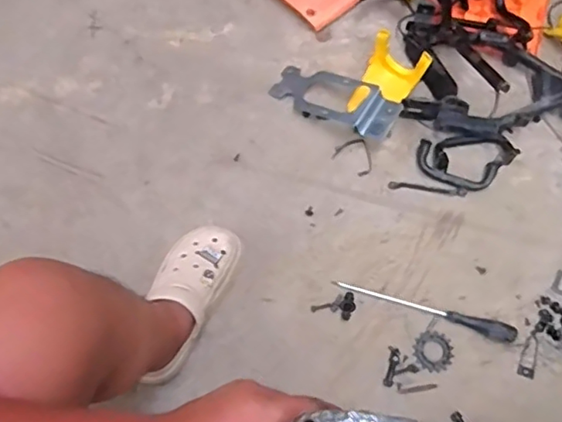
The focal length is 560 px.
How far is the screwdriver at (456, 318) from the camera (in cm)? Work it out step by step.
Edges: (333, 282), (514, 341)
Real size across the line of sight ≈ 31.4 cm
Size in the image = √((514 − 333)² + (341 − 282)²) = 190 px
Distance from the camera = focal length × real size ÷ size in the image = 560 × 31.4 ÷ 190 = 92.5 cm
